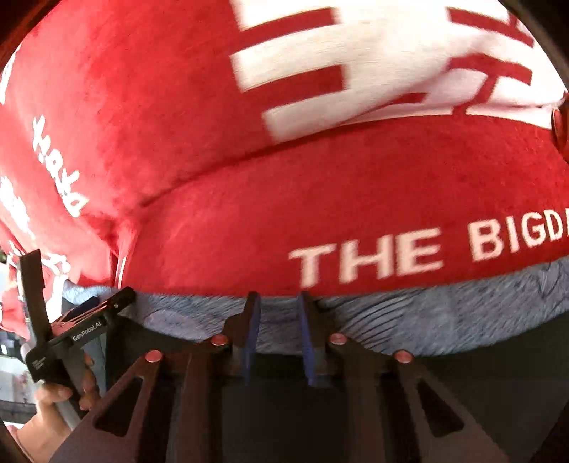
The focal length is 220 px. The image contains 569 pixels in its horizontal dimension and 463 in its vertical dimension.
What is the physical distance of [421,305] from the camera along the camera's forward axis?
89 millimetres

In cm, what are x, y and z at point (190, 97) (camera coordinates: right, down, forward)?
(-5.1, -8.2, 9.7)

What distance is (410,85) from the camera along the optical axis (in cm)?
9.1

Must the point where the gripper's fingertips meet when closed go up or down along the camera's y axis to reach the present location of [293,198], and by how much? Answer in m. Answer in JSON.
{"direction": "up", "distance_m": 0.067}

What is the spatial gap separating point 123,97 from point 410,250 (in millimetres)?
200

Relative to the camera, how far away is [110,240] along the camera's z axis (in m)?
0.269

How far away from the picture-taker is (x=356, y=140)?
0.150m

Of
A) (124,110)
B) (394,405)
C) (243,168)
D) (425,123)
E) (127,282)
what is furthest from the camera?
(127,282)

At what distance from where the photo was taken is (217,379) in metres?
0.063

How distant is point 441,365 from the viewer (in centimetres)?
7.4

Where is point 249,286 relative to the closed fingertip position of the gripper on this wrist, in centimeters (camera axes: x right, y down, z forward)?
(-2.2, -0.6, 1.7)

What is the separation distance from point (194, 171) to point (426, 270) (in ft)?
0.589

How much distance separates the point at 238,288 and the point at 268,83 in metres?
0.132

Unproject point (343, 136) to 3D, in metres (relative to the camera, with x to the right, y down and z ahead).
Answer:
(0.051, -0.084, 0.155)

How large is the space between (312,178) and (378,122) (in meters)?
0.076

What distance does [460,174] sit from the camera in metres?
0.108

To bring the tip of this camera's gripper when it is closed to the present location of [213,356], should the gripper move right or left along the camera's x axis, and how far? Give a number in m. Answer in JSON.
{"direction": "left", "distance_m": 0.025}

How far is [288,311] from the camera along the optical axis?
120mm

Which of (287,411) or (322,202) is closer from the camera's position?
(287,411)

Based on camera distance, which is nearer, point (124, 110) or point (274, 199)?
point (124, 110)

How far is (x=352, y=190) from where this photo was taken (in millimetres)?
139

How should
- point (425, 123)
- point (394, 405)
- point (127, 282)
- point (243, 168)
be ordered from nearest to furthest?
point (394, 405), point (425, 123), point (243, 168), point (127, 282)

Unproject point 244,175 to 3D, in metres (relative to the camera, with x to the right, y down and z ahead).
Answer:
(-0.031, -0.058, 0.184)

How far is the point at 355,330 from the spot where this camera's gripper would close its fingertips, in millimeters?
48

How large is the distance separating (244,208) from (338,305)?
4.23 inches

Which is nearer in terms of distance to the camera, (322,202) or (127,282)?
(322,202)

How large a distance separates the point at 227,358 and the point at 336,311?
0.198 feet
